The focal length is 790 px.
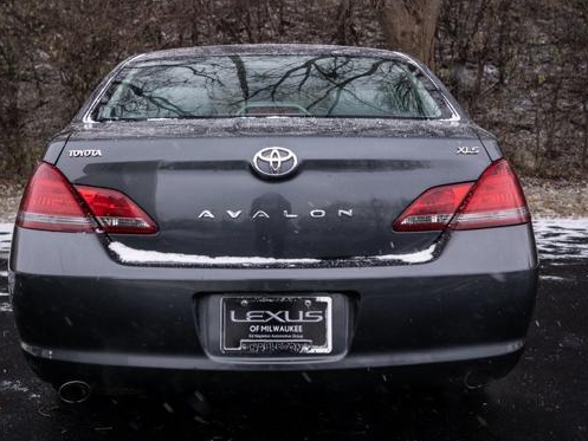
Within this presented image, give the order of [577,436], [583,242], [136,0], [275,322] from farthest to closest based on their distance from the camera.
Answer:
[136,0]
[583,242]
[577,436]
[275,322]

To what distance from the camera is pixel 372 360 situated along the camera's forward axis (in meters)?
2.41

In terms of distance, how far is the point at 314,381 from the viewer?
2405 millimetres

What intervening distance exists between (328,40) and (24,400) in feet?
35.0

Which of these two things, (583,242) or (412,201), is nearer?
(412,201)

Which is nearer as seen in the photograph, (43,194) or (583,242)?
(43,194)

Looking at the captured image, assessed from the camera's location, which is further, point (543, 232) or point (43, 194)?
point (543, 232)

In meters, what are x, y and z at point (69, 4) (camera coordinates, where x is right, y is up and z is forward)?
(-3.28, 3.16, 11.54)

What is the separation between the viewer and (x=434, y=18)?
1232 cm

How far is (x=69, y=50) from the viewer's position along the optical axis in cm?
1160

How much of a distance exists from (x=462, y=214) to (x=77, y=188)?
1223 mm

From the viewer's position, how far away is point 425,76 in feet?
11.5

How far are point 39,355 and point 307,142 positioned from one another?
3.56 feet

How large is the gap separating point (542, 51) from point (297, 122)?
1174 centimetres

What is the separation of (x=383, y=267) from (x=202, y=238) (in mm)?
555

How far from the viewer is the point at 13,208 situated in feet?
32.0

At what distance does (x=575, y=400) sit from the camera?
3329 millimetres

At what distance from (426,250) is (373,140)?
15.3 inches

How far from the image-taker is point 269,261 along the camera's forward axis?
2380 millimetres

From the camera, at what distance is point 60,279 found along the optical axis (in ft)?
8.02

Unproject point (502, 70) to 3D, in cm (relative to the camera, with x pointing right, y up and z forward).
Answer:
(354, 255, 1356)

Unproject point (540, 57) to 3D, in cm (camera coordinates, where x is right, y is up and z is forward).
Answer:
(414, 275, 1344)

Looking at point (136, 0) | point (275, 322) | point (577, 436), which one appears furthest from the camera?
point (136, 0)
